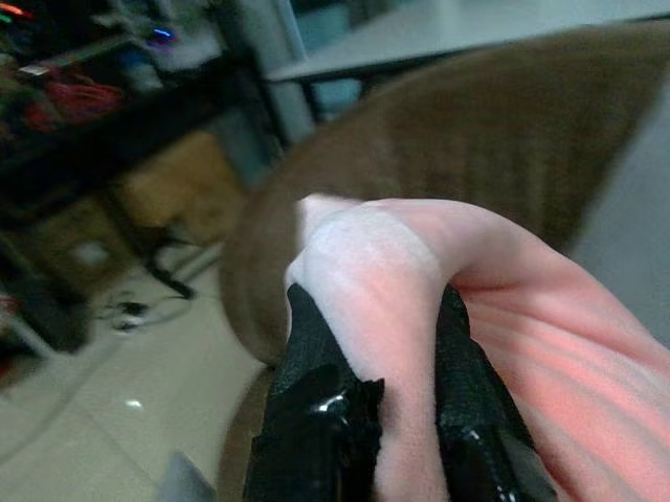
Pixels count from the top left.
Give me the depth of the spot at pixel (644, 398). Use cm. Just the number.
8.9
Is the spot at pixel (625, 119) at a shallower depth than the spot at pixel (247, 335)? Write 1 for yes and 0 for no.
1
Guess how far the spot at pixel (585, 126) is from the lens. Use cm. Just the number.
48.5
